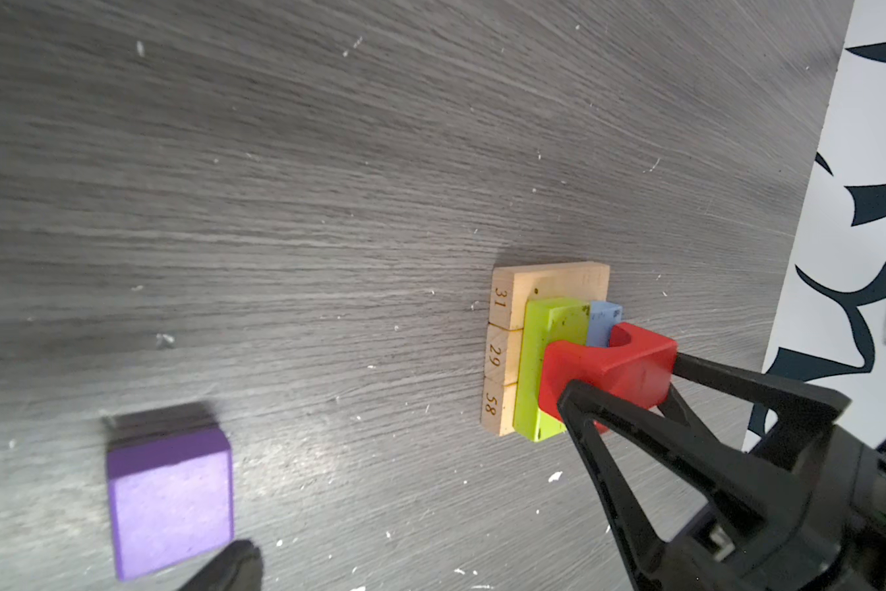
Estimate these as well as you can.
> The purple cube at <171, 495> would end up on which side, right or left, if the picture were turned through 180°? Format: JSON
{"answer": "right"}
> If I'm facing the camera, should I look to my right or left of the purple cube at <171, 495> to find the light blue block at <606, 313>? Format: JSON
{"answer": "left"}
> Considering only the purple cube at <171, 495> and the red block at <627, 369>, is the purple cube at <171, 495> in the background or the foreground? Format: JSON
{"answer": "the foreground"}
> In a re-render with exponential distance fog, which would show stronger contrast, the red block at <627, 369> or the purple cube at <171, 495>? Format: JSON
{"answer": "the purple cube"}
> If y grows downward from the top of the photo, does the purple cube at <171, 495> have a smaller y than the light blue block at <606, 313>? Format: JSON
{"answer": "no"}
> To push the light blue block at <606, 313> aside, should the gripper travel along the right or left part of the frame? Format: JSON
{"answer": "right"}
